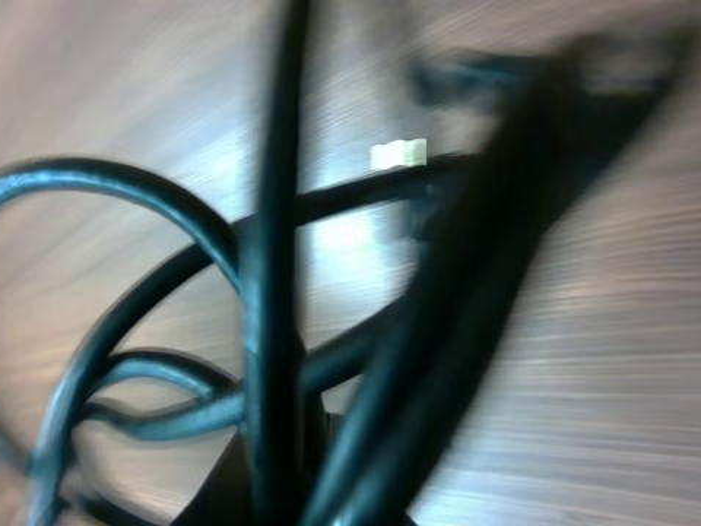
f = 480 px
Prompt: At what distance from the camera does the spot at (551, 402) appear? Tell me briefly.
Response: Estimated at 24.5 centimeters.

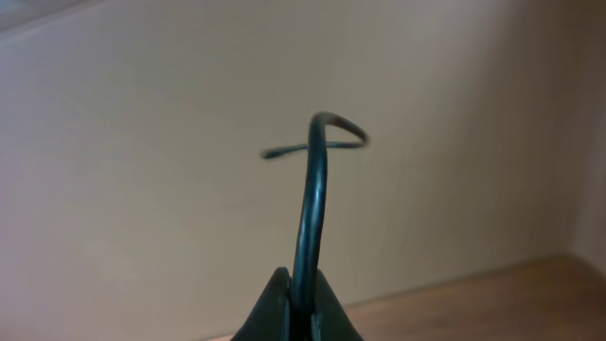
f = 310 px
Prompt: At what distance from the camera does the spot at (452, 293) appear? Tell me briefly.
Response: Estimated at 68.9 centimeters.

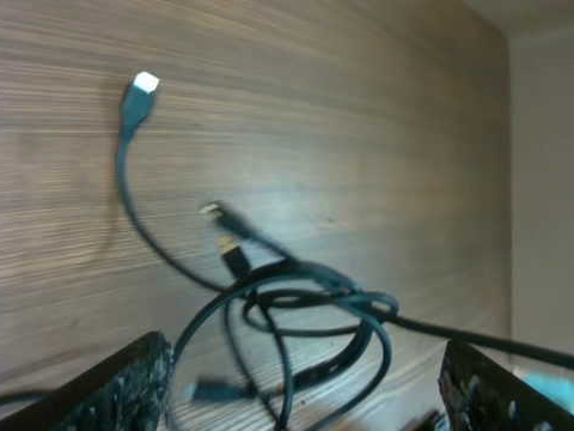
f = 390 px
Prompt: At what distance from the camera does the spot at (201, 137) appear? Tell me briefly.
Response: Estimated at 35.5 centimeters.

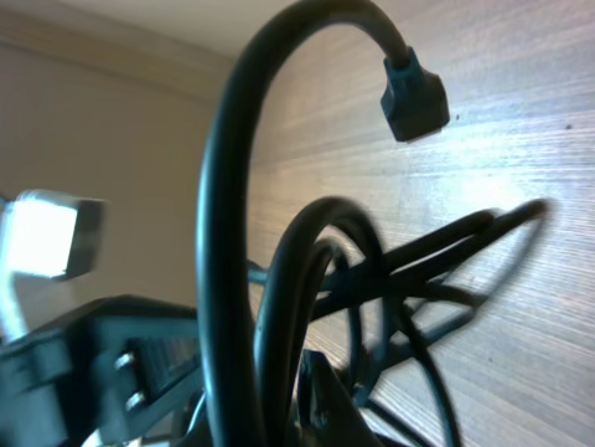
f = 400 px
Prompt: At what distance from the camera does the spot at (27, 275) appear? Tell me briefly.
Response: Estimated at 18.5 centimeters.

